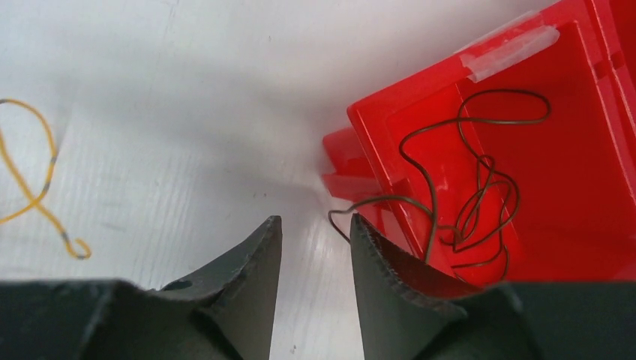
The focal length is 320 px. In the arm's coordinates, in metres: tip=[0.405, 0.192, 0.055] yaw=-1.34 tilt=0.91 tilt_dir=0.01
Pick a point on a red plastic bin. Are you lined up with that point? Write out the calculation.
Red plastic bin: at (566, 157)
Where the gripper would land, going straight down: (297, 211)
Gap right in the image ~ 0.133 m
Gap up in the image ~ 0.029 m
Image right, in the arm's axes = (cos(yaw), sin(yaw)) = (cos(-1.34), sin(-1.34)) = (0.229, -0.973)
Image up, in the arm's axes = (-sin(yaw), cos(yaw)) = (0.973, 0.229)
Move = gap right * image right + gap up * image up = 0.133 * (0.229, -0.973) + 0.029 * (0.973, 0.229) = (0.059, -0.123) m
Target = tip + move = (0.405, 0.192) + (0.059, -0.123) = (0.464, 0.069) m
Length of the move = sqrt(0.059**2 + (-0.123)**2) = 0.136 m
Lined up (within 0.02 m)? 0.136 >= 0.02, so no
